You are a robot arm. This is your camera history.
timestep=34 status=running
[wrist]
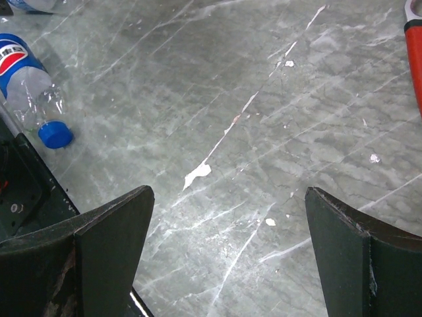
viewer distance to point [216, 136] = 273 millimeters
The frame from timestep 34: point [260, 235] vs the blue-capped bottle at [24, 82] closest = point [260, 235]
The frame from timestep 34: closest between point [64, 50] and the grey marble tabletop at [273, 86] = the grey marble tabletop at [273, 86]
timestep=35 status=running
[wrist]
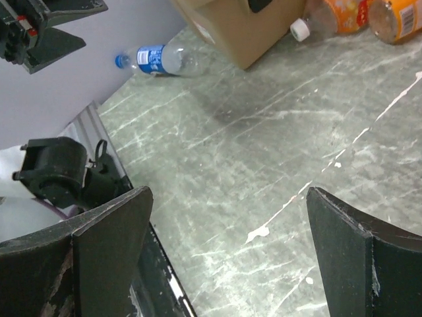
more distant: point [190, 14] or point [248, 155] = point [190, 14]
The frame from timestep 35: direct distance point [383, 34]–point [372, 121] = 139 millimeters
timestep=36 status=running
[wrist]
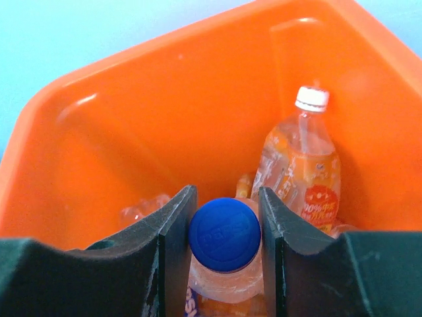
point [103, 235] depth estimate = 282 millimeters
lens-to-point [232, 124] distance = 343 millimeters
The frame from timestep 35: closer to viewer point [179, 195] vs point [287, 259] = point [287, 259]
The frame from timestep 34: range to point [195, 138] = 283 millimeters
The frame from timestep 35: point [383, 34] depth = 380 millimeters
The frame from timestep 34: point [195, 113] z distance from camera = 290 millimeters
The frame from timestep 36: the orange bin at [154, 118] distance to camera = 318 millimeters
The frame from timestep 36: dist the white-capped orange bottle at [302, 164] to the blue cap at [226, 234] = 180 millimeters
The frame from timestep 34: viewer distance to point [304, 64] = 248 millimeters
